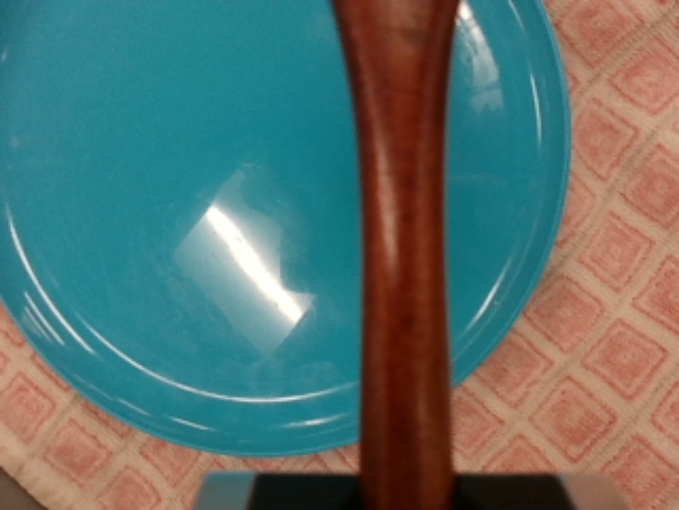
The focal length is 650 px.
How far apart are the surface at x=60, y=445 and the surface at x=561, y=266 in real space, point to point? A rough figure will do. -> 16 cm
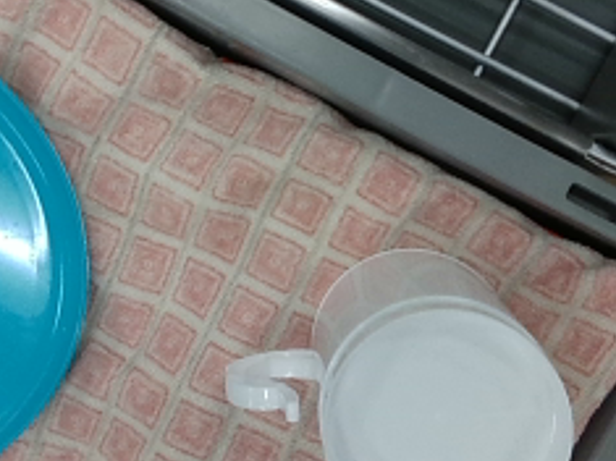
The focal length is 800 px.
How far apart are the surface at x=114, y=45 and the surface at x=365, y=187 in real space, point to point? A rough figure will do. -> 10 cm
